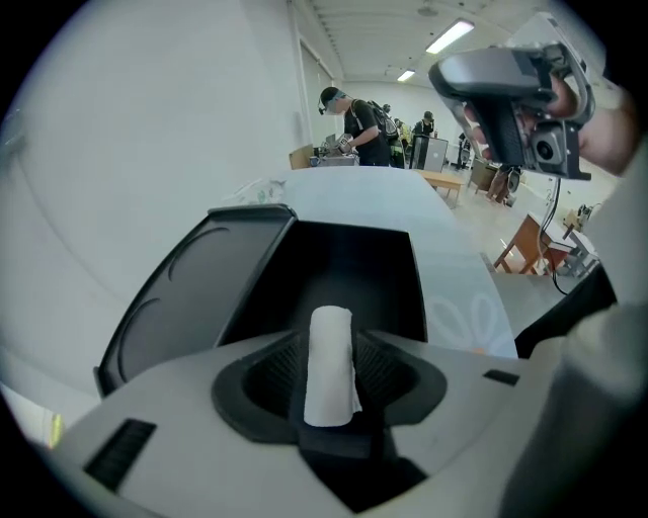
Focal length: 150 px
Query: From the camera, how far is the lid? Use mm. Tell me briefly.
Result: Maybe 104 millimeters.
Query: I'd like to know which is nearer the camera: the box at (349, 244) or the point at (241, 134). Answer in a sentence.
Result: It's the box at (349, 244).
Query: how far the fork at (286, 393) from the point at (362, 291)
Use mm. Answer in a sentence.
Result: No fork in view, so I can't say.
